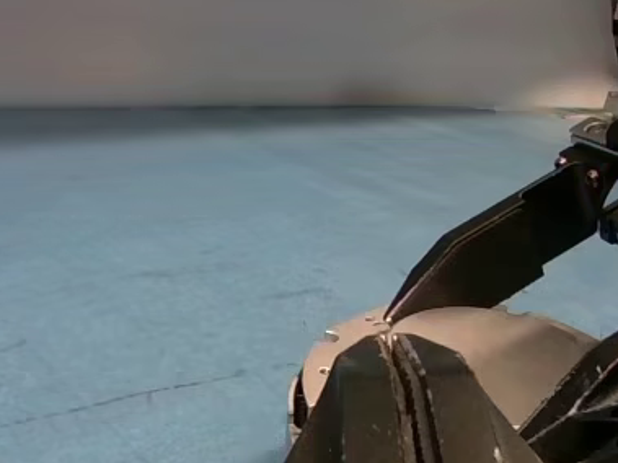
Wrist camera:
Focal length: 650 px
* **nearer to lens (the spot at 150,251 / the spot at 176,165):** the spot at 150,251
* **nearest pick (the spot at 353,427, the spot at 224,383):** the spot at 353,427
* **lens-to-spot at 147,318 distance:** 25.1 cm
